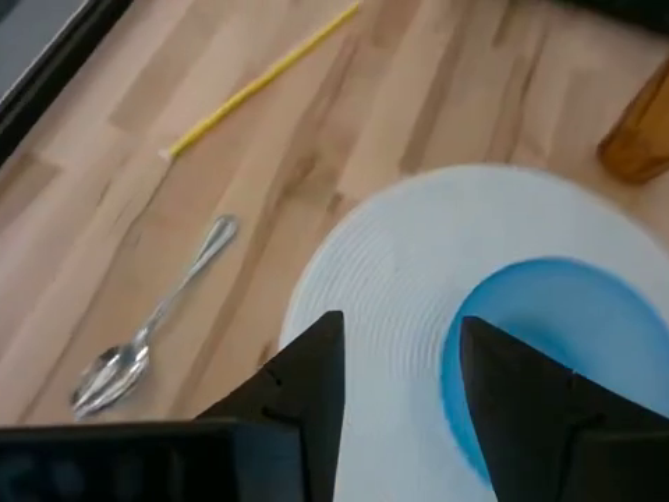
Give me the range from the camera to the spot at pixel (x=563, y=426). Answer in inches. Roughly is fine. Around 2 in.
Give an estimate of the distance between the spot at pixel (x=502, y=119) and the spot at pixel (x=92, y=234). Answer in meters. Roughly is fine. Around 0.39 m.
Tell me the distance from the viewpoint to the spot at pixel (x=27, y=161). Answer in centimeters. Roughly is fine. Around 41 cm.
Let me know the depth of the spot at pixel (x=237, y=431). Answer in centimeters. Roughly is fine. Around 4 cm.
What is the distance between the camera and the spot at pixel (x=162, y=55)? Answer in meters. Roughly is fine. Around 0.45 m.
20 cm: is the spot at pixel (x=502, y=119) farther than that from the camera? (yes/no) Yes.
